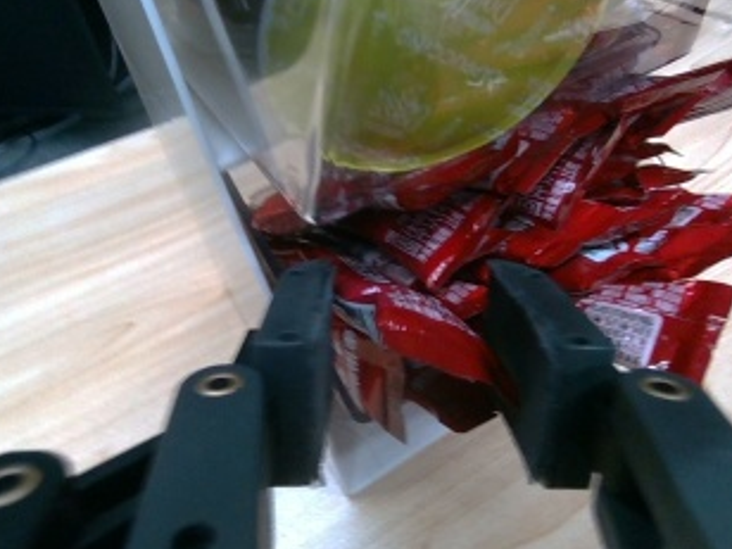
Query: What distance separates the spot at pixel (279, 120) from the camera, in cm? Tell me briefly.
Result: The distance from the camera to the spot at pixel (279, 120) is 8.2 centimetres.
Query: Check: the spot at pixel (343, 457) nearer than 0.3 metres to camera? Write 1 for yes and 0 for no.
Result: 1
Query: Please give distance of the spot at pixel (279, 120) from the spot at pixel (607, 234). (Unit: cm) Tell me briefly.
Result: distance from the spot at pixel (279, 120) to the spot at pixel (607, 234) is roughly 8.6 centimetres
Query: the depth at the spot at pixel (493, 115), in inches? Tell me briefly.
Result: Measured from the camera, the spot at pixel (493, 115) is 3.7 inches away.
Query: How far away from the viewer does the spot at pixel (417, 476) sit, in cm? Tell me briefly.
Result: The depth of the spot at pixel (417, 476) is 19.2 centimetres.
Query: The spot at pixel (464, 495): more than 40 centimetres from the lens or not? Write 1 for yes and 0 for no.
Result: 0
